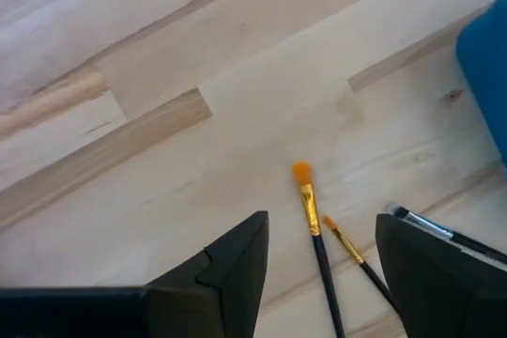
Seen from the wrist camera, the orange-bristled brush at (302, 169) is offset from the fingertips by 0.5 cm left.
The camera is separated from the orange-bristled brush at (302, 169) by 22.1 cm.
